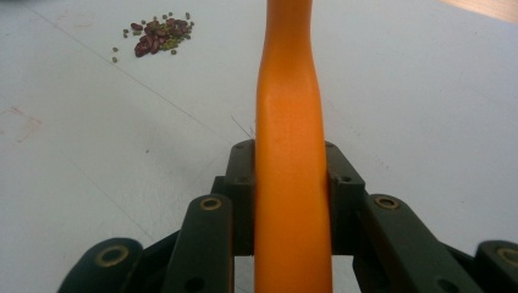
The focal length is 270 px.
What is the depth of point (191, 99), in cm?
24.9
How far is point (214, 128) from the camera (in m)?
0.23
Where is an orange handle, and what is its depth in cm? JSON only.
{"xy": [292, 248], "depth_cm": 7.3}
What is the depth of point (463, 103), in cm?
23.8
